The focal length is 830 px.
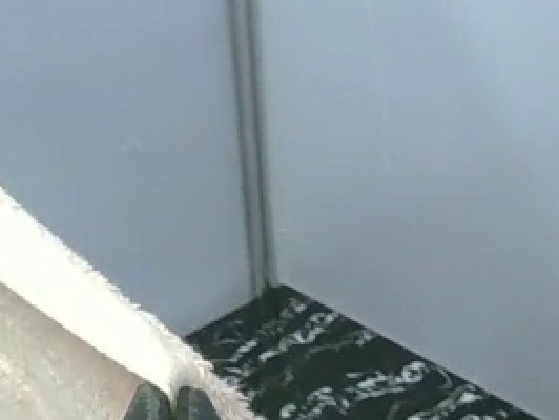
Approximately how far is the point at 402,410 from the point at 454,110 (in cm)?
34.8

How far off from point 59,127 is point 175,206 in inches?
8.40

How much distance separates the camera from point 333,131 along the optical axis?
1.038m

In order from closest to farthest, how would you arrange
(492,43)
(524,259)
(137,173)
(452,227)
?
(492,43), (524,259), (452,227), (137,173)

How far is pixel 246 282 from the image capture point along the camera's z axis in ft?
4.052

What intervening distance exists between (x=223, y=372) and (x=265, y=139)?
0.323m

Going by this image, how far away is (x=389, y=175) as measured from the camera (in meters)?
0.993

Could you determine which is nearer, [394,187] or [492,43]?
[492,43]

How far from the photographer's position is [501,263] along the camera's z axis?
0.914 m

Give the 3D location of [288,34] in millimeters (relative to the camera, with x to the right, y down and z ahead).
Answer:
(9, -212, 1036)

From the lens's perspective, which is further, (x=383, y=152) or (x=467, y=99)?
(x=383, y=152)

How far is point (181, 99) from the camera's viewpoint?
3.466 ft

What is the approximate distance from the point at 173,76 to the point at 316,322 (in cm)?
38.3

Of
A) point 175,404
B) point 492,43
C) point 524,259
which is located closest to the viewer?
point 175,404

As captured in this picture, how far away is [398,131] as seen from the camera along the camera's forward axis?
96.0cm

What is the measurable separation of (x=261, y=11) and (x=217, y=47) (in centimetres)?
7.0

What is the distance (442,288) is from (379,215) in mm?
117

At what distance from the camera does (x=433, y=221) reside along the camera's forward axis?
0.967 m

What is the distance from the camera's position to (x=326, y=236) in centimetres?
112.3

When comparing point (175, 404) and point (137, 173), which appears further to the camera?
point (137, 173)

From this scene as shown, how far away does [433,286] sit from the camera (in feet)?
3.290

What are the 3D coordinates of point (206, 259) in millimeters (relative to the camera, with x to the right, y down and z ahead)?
(-104, 71, 1172)

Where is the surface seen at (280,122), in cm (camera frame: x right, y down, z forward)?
(-0.1, -11.3, 111.1)
